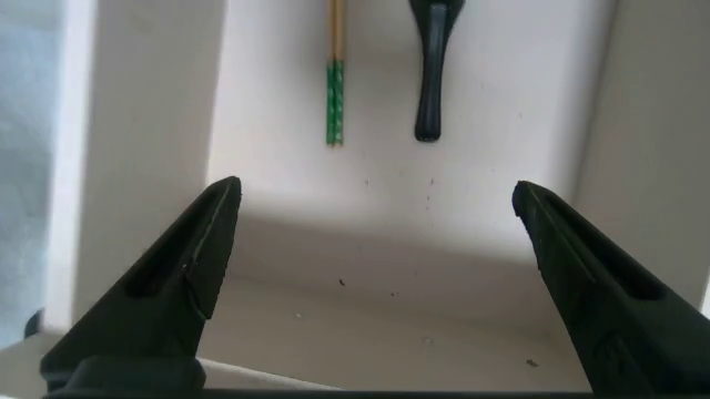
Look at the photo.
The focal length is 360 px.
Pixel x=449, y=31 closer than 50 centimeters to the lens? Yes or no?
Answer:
Yes.
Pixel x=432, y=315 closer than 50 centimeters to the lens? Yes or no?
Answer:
Yes.
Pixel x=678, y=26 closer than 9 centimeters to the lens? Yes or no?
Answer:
No.
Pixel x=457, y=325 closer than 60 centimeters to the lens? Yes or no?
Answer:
Yes.
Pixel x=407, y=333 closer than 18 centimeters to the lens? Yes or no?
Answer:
No.
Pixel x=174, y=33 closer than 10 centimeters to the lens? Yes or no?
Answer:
No.
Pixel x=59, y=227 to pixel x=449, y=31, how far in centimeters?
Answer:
About 31.0 centimeters.
